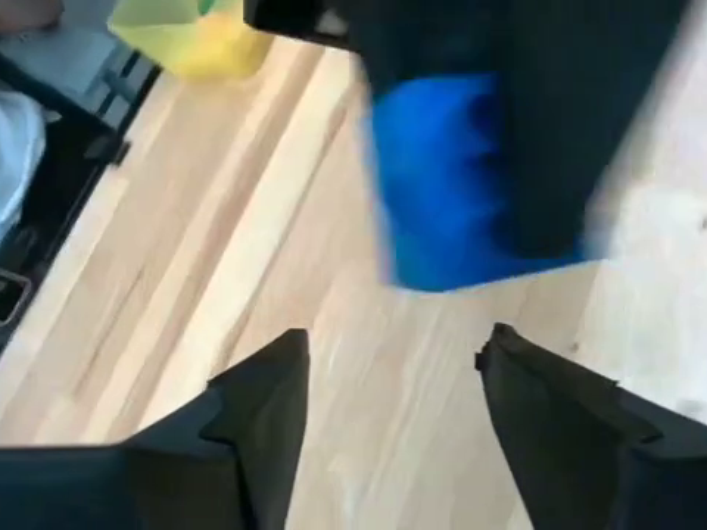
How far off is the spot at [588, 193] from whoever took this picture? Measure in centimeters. 6.8cm
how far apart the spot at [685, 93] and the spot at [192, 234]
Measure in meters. 0.328m
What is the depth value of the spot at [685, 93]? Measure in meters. 0.254m
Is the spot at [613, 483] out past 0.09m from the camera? no
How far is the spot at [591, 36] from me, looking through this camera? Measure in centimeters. 6.2cm
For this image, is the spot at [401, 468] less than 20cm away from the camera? no
